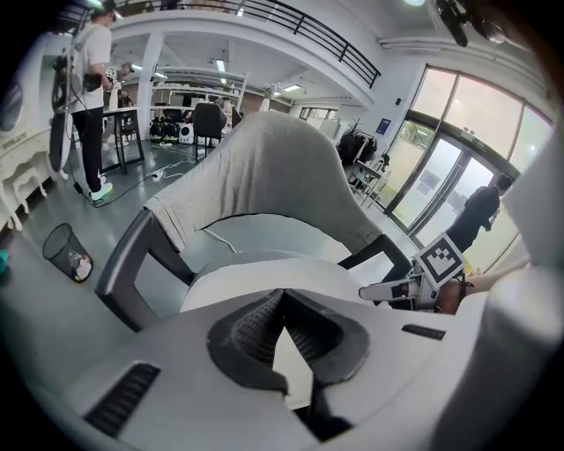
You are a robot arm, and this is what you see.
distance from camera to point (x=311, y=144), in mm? 312 mm
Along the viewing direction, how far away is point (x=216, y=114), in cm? 120 cm
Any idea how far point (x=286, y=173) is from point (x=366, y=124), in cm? 429 cm
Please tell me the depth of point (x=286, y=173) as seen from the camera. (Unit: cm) 33 cm
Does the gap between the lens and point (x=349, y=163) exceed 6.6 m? no
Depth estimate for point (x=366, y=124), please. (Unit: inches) 110 in
